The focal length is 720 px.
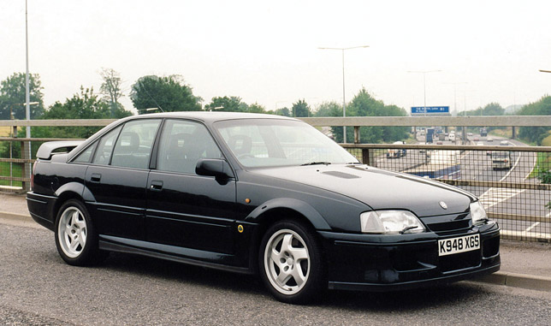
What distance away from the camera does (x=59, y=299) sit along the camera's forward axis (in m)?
5.56

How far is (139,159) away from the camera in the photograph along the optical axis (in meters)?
6.62

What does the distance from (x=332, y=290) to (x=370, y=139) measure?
4324 mm

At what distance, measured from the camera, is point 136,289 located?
594 centimetres

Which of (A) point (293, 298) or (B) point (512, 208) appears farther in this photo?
(B) point (512, 208)

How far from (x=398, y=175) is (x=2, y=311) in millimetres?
3270

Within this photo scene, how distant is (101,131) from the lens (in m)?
7.24

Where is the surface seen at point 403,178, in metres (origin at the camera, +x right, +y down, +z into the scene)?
(1.06, 0.13, 5.96)

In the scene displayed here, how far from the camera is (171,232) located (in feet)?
20.1

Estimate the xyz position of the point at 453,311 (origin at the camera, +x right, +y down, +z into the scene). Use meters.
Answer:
(1.28, 1.06, 5.17)

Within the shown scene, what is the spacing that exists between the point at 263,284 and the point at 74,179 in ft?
7.52

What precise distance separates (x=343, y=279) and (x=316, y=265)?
214mm

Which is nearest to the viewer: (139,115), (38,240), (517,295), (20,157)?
(517,295)

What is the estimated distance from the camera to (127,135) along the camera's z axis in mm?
6906

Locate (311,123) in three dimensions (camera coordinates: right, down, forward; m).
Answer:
(0.46, -0.50, 9.17)

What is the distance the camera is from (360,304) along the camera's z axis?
5.39 metres

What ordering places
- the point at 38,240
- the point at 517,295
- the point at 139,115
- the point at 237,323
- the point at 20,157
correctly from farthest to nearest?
the point at 20,157, the point at 38,240, the point at 139,115, the point at 517,295, the point at 237,323

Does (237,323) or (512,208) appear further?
(512,208)

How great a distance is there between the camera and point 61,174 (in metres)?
7.30

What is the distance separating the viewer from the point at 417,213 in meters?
5.12

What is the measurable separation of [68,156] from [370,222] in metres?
3.71

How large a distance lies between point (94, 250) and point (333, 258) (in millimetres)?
2805

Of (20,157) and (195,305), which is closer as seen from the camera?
(195,305)
